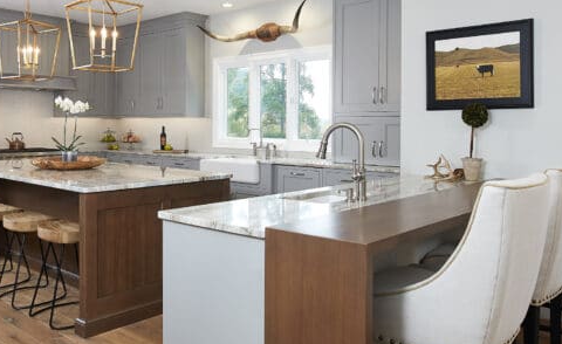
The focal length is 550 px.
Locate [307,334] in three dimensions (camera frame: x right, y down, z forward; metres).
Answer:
(0.08, 0.51, 1.75)

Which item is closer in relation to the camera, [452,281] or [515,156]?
[452,281]

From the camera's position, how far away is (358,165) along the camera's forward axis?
2876 mm

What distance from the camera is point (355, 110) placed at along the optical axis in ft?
16.6

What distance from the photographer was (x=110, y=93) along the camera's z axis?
7.73 m

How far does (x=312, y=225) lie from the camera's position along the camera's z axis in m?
1.91

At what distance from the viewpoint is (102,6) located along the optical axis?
6.10 metres

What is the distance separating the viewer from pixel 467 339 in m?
1.67

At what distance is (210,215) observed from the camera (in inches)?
85.1

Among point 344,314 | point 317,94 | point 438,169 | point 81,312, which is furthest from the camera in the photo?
point 317,94

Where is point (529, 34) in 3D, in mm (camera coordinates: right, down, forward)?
(1567, -871, 3578)

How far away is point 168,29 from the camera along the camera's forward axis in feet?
22.7

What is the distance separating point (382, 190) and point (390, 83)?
202cm

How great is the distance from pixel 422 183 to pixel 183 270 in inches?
70.5

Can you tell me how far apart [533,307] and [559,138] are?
1596 millimetres

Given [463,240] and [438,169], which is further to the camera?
[438,169]

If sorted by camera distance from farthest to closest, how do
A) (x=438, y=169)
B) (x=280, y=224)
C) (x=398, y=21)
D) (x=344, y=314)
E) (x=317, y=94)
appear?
(x=317, y=94) > (x=398, y=21) > (x=438, y=169) > (x=280, y=224) > (x=344, y=314)

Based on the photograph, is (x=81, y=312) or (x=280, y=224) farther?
(x=81, y=312)

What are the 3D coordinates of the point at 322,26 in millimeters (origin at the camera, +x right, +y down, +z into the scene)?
(431, -1531, 5802)

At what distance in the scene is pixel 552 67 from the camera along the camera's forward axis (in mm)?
3547

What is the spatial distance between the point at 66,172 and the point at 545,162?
10.7 feet

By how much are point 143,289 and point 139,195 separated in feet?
2.00

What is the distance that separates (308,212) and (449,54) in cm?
222
